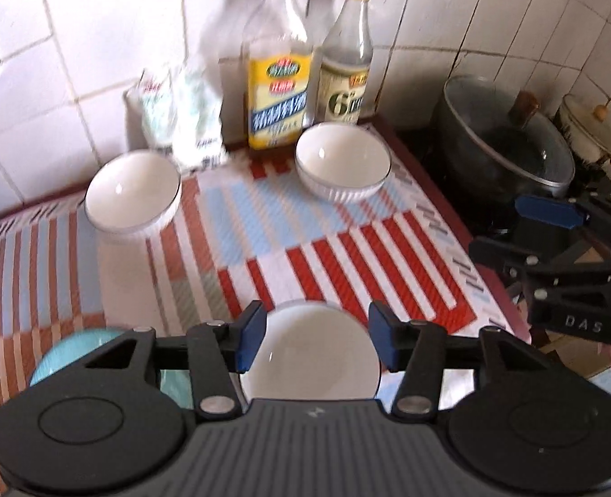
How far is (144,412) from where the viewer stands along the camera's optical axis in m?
0.057

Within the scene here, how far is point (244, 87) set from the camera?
1.318 ft

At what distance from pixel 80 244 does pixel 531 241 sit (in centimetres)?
72.3

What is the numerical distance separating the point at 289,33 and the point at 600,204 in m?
0.347

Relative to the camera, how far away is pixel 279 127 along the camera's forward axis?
0.405 metres

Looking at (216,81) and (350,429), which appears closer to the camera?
(350,429)

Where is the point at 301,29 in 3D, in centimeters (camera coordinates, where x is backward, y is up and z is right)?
(-32.5, 24.7, -0.6)

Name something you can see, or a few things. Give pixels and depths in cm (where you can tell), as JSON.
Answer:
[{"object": "smaller pan", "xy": [594, 132], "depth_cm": 51.9}, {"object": "white plate", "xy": [310, 357]}]

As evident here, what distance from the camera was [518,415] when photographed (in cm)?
5.2

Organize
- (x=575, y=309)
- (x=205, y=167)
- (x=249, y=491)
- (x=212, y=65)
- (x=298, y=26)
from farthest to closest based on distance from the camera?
(x=205, y=167) → (x=212, y=65) → (x=298, y=26) → (x=575, y=309) → (x=249, y=491)

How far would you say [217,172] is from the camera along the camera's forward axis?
43.6cm

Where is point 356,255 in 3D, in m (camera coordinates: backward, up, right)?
(-0.391, -0.008, 0.059)

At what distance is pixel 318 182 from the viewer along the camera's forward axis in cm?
37.3

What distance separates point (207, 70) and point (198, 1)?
0.306 feet

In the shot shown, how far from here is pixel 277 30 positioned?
317mm

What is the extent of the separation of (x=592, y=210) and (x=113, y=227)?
454 millimetres

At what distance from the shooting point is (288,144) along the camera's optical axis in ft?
1.438

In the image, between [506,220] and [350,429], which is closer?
[350,429]
